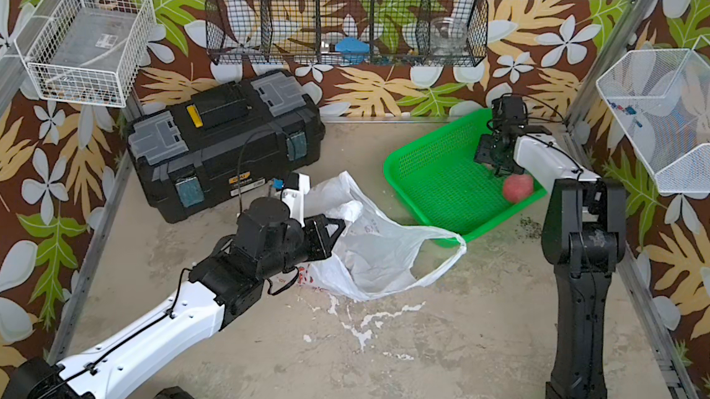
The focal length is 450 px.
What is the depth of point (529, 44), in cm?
109.4
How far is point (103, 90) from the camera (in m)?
0.802
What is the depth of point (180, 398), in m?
0.674
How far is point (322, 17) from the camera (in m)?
1.001
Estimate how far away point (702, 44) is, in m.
0.820
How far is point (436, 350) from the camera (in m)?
0.858
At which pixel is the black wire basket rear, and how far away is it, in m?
(297, 14), 0.995 m
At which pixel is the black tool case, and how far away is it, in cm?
(190, 158), 92.0 cm
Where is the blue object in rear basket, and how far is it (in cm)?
(353, 49), 96.1 cm
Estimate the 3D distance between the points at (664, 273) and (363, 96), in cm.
77.6
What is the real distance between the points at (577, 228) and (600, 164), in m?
0.631
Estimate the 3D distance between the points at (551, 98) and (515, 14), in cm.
30.5
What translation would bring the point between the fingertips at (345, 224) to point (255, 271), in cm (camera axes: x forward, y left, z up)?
-17.6, 12.5, -4.0
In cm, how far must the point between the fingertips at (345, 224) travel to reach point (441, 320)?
29.7
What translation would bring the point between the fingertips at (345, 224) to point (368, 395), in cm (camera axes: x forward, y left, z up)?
2.2, -4.1, -30.8
